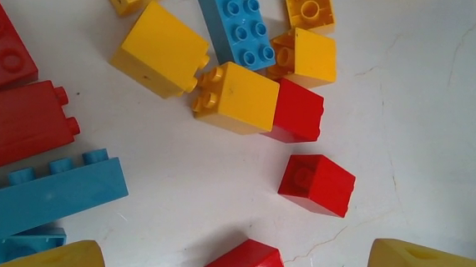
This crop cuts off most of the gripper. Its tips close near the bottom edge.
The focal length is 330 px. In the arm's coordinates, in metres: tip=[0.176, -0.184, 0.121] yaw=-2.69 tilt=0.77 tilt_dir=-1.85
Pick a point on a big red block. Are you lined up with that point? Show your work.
Big red block: pixel (17, 123)
Going straight down, the gripper lands at: (130, 214)
Gap right in the image: about -0.056 m
Gap up in the image: about 0.046 m
Image right, in the arm's axes = (cos(yaw), sin(yaw)) = (cos(-2.69), sin(-2.69)) = (-0.900, -0.436)
Image up, in the arm's axes = (-sin(yaw), cos(yaw)) = (0.436, -0.900)
Move = gap right * image right + gap up * image up = -0.056 * (-0.900, -0.436) + 0.046 * (0.436, -0.900) = (0.070, -0.017) m
Target = tip + move = (0.176, -0.184) + (0.070, -0.017) = (0.246, -0.201) m
Length of the move = sqrt(0.070^2 + (-0.017)^2) = 0.072 m
Lined up (within 0.02 m)? 0.072 >= 0.02, so no
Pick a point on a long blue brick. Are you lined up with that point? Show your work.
Long blue brick: pixel (42, 198)
Going straight down, the gripper lands at: (130, 214)
Gap right in the image: about -0.046 m
Gap up in the image: about 0.013 m
Image right, in the arm's axes = (cos(yaw), sin(yaw)) = (cos(-2.69), sin(-2.69)) = (-0.900, -0.436)
Image up, in the arm's axes = (-sin(yaw), cos(yaw)) = (0.436, -0.900)
Move = gap right * image right + gap up * image up = -0.046 * (-0.900, -0.436) + 0.013 * (0.436, -0.900) = (0.047, 0.008) m
Target = tip + move = (0.176, -0.184) + (0.047, 0.008) = (0.223, -0.176) m
Length of the move = sqrt(0.047^2 + 0.008^2) = 0.048 m
Lined up (within 0.02 m)? 0.048 >= 0.02, so no
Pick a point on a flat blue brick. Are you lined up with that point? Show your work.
Flat blue brick: pixel (234, 18)
Going straight down, the gripper lands at: (130, 214)
Gap right in the image: about 0.056 m
Gap up in the image: about 0.118 m
Image right, in the arm's axes = (cos(yaw), sin(yaw)) = (cos(-2.69), sin(-2.69)) = (-0.900, -0.436)
Image up, in the arm's axes = (-sin(yaw), cos(yaw)) = (0.436, -0.900)
Move = gap right * image right + gap up * image up = 0.056 * (-0.900, -0.436) + 0.118 * (0.436, -0.900) = (0.001, -0.131) m
Target = tip + move = (0.176, -0.184) + (0.001, -0.131) = (0.177, -0.315) m
Length of the move = sqrt(0.001^2 + (-0.131)^2) = 0.131 m
Lined up (within 0.02 m)? 0.131 >= 0.02, so no
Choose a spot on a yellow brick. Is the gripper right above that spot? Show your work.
Yellow brick: pixel (236, 95)
Going straight down, the gripper lands at: (130, 214)
Gap right in the image: about 0.050 m
Gap up in the image: about 0.066 m
Image right, in the arm's axes = (cos(yaw), sin(yaw)) = (cos(-2.69), sin(-2.69)) = (-0.900, -0.436)
Image up, in the arm's axes = (-sin(yaw), cos(yaw)) = (0.436, -0.900)
Move = gap right * image right + gap up * image up = 0.050 * (-0.900, -0.436) + 0.066 * (0.436, -0.900) = (-0.016, -0.081) m
Target = tip + move = (0.176, -0.184) + (-0.016, -0.081) = (0.160, -0.265) m
Length of the move = sqrt((-0.016)^2 + (-0.081)^2) = 0.083 m
Lined up (within 0.02 m)? 0.083 >= 0.02, so no
